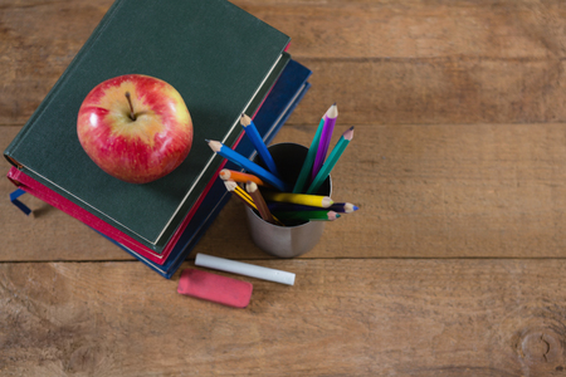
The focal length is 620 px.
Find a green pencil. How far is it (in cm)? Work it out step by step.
Position in the image: (308, 160)
Edge pixels: (297, 192), (323, 117)
Span in pixels = √((323 - 297)² + (192 - 117)²) = 79 px
Physical span ≈ 5.6 cm
Distance from the camera = focal length · physical span / span in pixels = 620 · 5.6 / 79 = 43.9 cm
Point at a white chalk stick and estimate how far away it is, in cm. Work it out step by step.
Position in the image: (244, 269)
Edge pixels: (195, 259), (293, 279)
Span in pixels = √((293 - 195)² + (279 - 259)²) = 100 px
Physical span ≈ 8.3 cm
Distance from the camera = focal length · physical span / span in pixels = 620 · 8.3 / 100 = 51.5 cm
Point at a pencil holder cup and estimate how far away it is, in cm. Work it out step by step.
Position in the image: (287, 234)
Edge pixels: (283, 256), (291, 143)
Span in pixels = √((291 - 283)² + (256 - 143)²) = 113 px
Physical span ≈ 8.7 cm
Distance from the camera = focal length · physical span / span in pixels = 620 · 8.7 / 113 = 47.7 cm
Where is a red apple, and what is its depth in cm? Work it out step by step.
Position in the image: (135, 127)
Edge pixels: (81, 107), (190, 148)
Span in pixels = √((190 - 81)² + (148 - 107)²) = 116 px
Physical span ≈ 8.0 cm
Distance from the camera = focal length · physical span / span in pixels = 620 · 8.0 / 116 = 42.8 cm
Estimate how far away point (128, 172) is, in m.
0.43
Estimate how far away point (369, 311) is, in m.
0.51
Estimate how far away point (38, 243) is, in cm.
52.4
